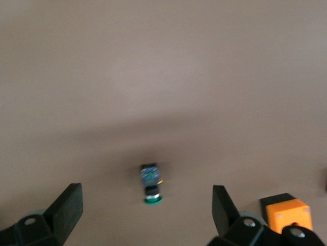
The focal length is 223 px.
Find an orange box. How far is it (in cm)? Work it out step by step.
Position in the image: (289, 212)
Endpoints: (263, 216), (310, 210)
Apparent size = √((310 - 263)² + (216 - 210)²) = 47 px
Actual size ≈ 9.7 cm
Distance from the camera = focal length × actual size / apparent size = 223 × 9.7 / 47 = 46.0 cm
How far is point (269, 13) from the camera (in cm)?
47.9
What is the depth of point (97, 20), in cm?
45.1
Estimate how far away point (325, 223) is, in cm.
52.4
